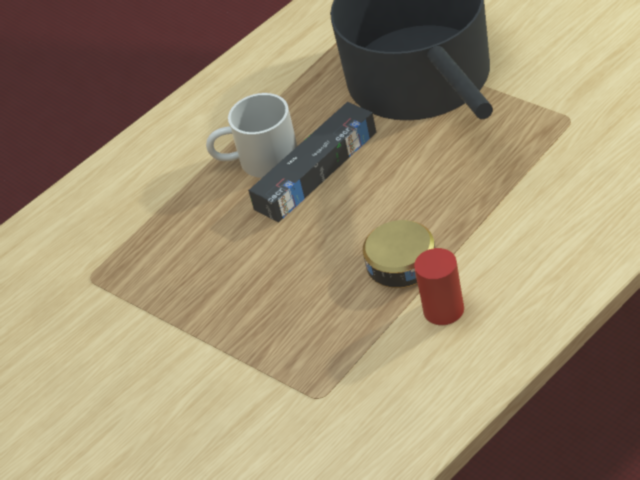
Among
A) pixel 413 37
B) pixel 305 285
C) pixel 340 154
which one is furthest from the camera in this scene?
pixel 413 37

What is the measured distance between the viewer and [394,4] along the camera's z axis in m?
2.160

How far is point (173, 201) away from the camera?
2.031m

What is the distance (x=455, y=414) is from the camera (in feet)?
5.629

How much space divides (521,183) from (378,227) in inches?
7.72

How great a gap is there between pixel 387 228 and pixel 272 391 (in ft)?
0.811

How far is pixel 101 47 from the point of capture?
3.415 m

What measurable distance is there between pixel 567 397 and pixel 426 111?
70.0 centimetres

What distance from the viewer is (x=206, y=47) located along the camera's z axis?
10.994ft

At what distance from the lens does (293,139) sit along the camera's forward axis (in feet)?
6.641

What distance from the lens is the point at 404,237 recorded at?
1865 millimetres

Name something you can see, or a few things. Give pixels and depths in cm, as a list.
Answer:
- mug (257, 133): 197.7 cm
- cylinder (439, 286): 176.0 cm

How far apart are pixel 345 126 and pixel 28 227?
0.430m

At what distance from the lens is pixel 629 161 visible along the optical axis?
6.363 ft

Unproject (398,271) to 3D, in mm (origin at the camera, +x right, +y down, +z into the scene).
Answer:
(91, 36, 1833)

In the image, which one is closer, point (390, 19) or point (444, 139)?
point (444, 139)

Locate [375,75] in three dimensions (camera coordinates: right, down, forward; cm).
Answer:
(7.1, -21.0, 201.9)

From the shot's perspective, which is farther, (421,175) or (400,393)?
(421,175)
